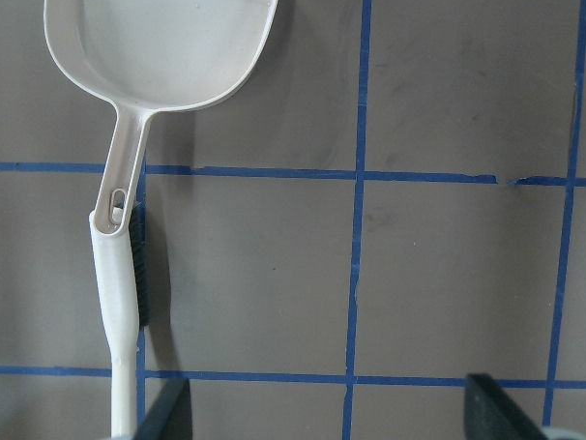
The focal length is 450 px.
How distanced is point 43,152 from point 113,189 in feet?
0.42

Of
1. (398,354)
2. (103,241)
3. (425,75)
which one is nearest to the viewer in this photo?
(103,241)

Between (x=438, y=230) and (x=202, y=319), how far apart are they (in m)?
0.29

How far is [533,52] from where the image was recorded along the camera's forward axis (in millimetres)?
482

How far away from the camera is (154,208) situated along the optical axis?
50.1cm

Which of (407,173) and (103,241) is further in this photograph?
(407,173)

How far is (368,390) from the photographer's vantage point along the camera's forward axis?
1.713 ft

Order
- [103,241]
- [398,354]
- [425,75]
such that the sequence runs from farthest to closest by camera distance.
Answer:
1. [398,354]
2. [425,75]
3. [103,241]

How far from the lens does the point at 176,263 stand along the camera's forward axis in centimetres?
50.8

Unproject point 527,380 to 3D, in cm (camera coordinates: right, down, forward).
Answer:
(27.5, 18.8, 52.1)

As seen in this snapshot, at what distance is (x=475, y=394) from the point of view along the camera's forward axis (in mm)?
137

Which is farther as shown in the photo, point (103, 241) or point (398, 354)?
point (398, 354)

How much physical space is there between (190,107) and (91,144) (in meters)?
0.13

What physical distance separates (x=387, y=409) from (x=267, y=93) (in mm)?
389

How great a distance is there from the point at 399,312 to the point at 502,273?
125mm

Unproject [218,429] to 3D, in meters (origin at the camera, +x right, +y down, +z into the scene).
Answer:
(-0.088, 0.248, 0.527)

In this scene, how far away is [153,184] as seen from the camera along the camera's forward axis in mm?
498

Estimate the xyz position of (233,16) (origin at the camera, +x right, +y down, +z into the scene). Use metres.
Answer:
(-0.064, -0.218, 0.480)

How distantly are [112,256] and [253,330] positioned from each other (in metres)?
0.18

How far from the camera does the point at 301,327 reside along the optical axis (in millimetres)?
515

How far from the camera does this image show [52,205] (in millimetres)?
500

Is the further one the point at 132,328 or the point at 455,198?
the point at 455,198

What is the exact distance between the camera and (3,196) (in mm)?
499
